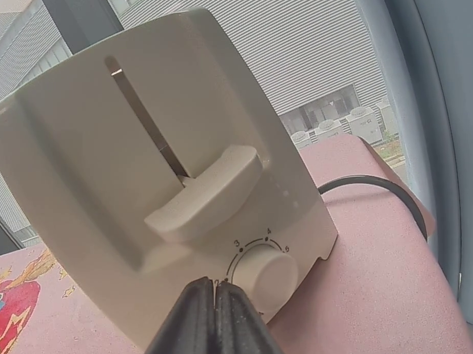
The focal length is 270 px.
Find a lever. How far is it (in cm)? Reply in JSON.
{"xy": [207, 206], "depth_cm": 8.8}
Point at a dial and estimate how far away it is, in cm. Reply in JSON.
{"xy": [262, 278], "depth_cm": 10.3}
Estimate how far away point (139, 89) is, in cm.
9.9
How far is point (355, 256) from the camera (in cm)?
13.7
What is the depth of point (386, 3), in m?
0.31
